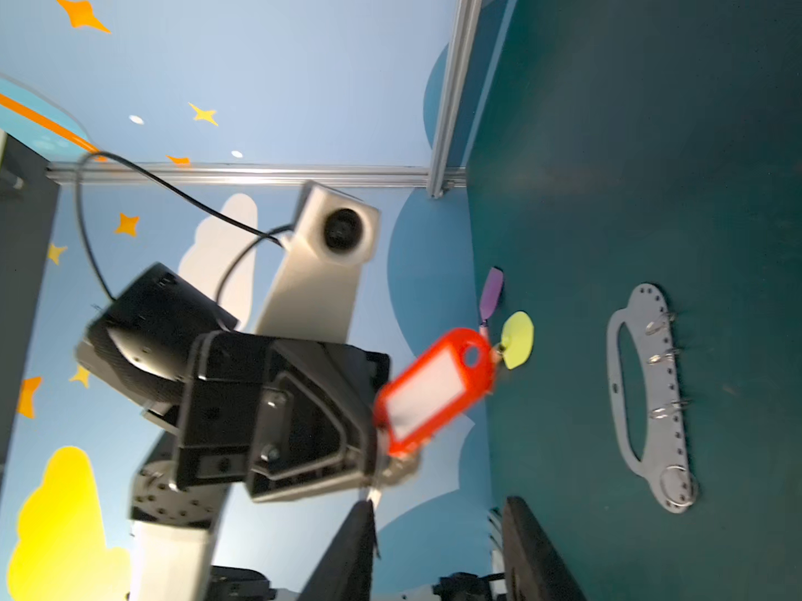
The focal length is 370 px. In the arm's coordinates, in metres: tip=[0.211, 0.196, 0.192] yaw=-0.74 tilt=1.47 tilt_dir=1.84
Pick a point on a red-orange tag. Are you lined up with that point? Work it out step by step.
Red-orange tag: pixel (447, 379)
Going straight down, the gripper lands: right of the image
Error right in the image ≈ 0.001 m
Error up in the image ≈ 0.032 m
Image right, in the arm's axes = (cos(yaw), sin(yaw)) = (cos(-0.74), sin(-0.74)) = (0.738, -0.674)
Image up, in the arm's axes = (-sin(yaw), cos(yaw)) = (0.674, 0.738)
Move = error right × image right + error up × image up = 0.001 × (0.738, -0.674) + 0.032 × (0.674, 0.738) = (0.022, 0.023) m
New position = tip + move = (0.211, 0.196) + (0.022, 0.023) = (0.233, 0.219) m
Length of the move = √(0.022² + 0.023²) = 0.032 m
Lined up (within 0.02 m)? 0.032 ≥ 0.02, so no
